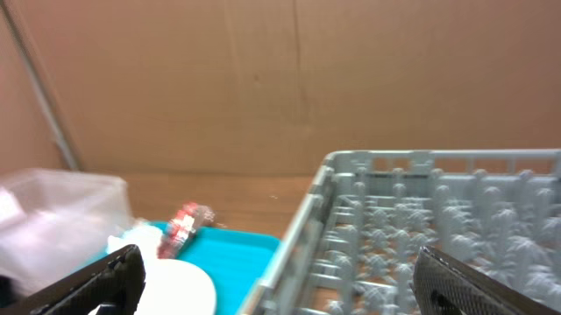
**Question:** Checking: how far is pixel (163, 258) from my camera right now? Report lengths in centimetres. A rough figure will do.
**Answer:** 42 centimetres

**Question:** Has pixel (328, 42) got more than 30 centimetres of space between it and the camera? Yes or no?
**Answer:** yes

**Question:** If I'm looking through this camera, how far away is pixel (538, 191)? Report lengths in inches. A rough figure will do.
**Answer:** 16 inches

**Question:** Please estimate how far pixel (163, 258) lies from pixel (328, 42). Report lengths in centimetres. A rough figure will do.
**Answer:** 47 centimetres

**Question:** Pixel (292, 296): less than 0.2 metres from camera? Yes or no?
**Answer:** no

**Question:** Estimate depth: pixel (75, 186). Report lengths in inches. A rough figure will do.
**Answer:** 23 inches

